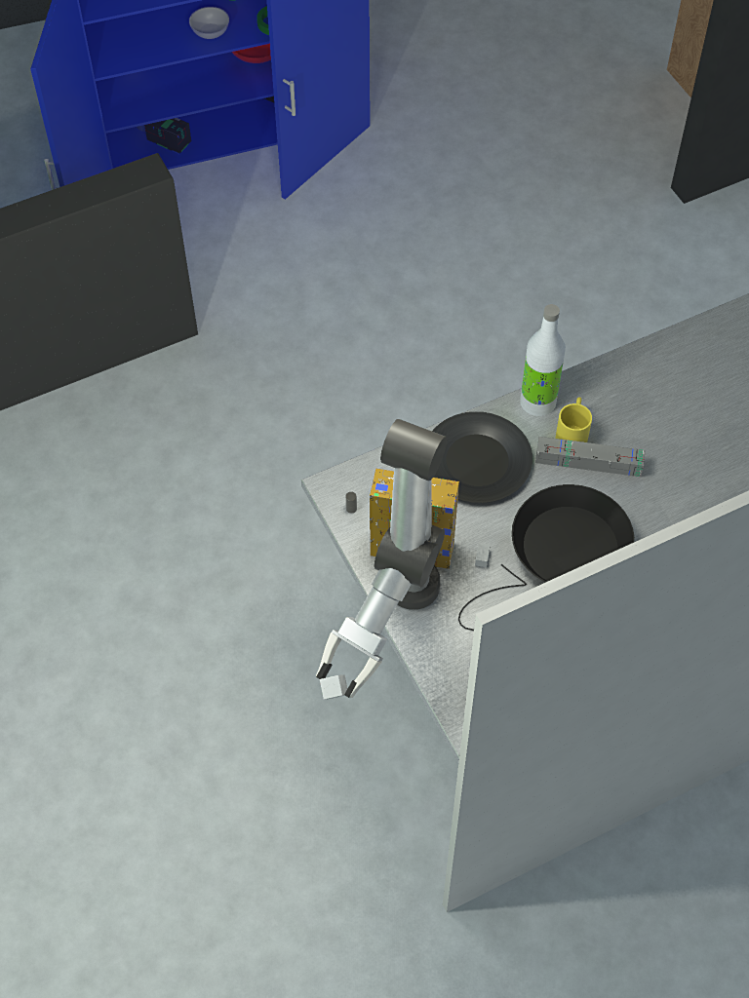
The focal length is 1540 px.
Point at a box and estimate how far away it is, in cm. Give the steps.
Pixel: (590, 456)
Edges: (536, 449), (643, 463)
Size in the image = sqrt((643 - 536)^2 + (463 - 449)^2) = 108 px
Actual size: about 21.5 cm
Depth = focal length * actual size / size in the image = 1540 * 21.5 / 108 = 306.6 cm
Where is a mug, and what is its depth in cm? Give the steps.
Pixel: (574, 422)
Edges: (559, 416), (590, 421)
Size in the image = sqrt((590 - 559)^2 + (421 - 416)^2) = 31 px
Actual size: about 6.6 cm
Depth = focal length * actual size / size in the image = 1540 * 6.6 / 31 = 327.9 cm
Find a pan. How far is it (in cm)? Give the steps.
Pixel: (568, 529)
Edges: (514, 549), (616, 503)
Size in the image = sqrt((616 - 514)^2 + (549 - 503)^2) = 112 px
Actual size: about 23.0 cm
Depth = focal length * actual size / size in the image = 1540 * 23.0 / 112 = 316.2 cm
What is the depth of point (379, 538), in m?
2.969
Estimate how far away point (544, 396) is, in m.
3.153
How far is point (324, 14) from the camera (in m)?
4.229
